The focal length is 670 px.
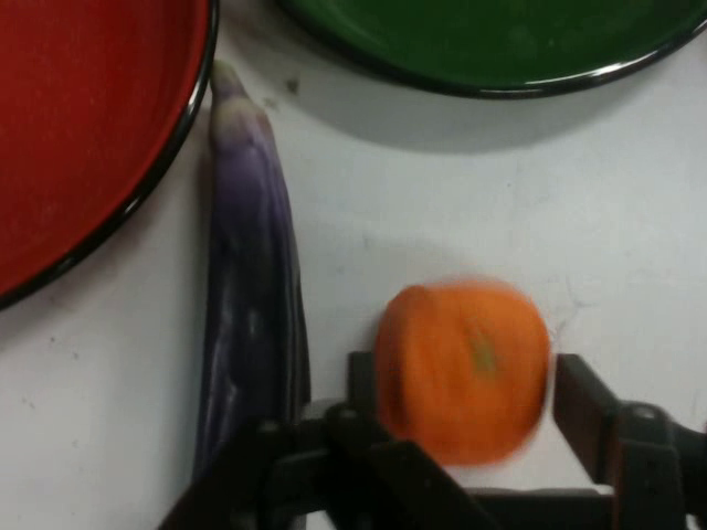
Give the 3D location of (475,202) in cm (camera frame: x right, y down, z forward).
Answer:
(4.8, -2.5, 26.6)

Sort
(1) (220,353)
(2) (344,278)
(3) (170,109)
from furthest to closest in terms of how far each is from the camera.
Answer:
(2) (344,278)
(3) (170,109)
(1) (220,353)

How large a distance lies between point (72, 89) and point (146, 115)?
0.036 metres

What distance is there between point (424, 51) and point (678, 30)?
9.5 centimetres

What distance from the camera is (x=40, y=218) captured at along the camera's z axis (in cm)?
26.3

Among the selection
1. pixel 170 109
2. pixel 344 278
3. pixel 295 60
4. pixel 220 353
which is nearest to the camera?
pixel 220 353

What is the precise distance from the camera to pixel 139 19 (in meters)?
0.277

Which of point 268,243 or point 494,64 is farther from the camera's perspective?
point 494,64

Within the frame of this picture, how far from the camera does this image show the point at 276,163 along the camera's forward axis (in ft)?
0.788

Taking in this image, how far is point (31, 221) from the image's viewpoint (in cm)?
26.3

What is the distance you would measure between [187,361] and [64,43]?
143 mm

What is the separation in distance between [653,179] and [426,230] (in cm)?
9.3

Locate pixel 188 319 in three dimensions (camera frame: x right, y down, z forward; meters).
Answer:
(-0.063, 0.021, 0.255)

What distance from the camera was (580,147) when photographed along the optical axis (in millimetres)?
271

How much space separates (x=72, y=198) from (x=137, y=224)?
0.027m

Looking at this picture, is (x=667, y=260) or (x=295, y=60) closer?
(x=667, y=260)

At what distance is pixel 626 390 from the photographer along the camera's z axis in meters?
0.249

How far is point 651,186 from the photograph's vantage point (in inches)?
10.53

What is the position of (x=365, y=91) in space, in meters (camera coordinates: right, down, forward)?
(0.004, -0.072, 0.277)

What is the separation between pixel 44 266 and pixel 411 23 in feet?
0.558

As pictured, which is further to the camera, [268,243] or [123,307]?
[123,307]

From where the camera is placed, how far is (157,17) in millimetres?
273

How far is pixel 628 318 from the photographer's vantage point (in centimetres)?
25.5
